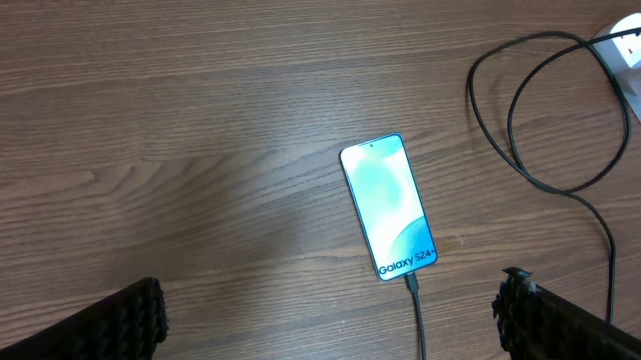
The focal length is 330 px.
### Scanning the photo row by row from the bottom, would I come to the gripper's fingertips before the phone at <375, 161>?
Yep

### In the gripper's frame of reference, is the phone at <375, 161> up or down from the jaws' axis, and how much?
Down by 7.0 cm

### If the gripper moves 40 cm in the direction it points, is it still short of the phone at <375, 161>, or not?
Nope

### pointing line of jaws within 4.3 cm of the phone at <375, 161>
Nope

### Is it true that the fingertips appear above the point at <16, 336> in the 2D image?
Yep

